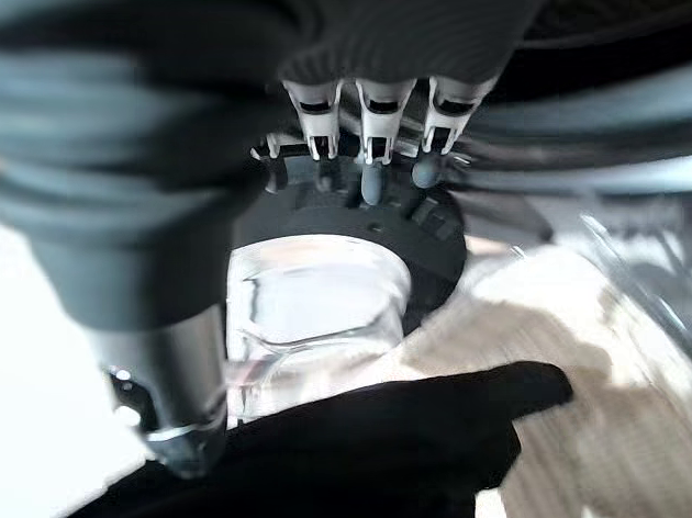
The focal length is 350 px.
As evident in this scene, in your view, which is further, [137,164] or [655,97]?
[655,97]

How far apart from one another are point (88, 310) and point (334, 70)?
7.1 cm

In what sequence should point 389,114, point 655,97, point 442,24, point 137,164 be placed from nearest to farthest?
point 137,164
point 442,24
point 389,114
point 655,97

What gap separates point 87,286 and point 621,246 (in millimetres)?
298

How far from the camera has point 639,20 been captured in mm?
200

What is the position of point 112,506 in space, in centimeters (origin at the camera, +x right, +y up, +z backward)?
(-8.5, -9.0, -11.9)

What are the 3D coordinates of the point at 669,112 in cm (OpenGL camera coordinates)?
(17.5, 7.9, -19.9)

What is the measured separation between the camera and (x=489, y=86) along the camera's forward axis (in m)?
0.10

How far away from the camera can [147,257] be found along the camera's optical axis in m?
0.06

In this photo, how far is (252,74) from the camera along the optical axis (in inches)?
2.18

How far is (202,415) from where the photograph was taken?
86 mm

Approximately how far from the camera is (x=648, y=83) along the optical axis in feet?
0.66

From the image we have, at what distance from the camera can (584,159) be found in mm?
237

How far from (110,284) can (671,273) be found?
0.29 m

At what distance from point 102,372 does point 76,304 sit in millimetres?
20

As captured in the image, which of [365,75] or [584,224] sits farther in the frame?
[584,224]

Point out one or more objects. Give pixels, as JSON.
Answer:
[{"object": "black garment", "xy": [359, 435]}]

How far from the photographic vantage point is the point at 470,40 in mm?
79
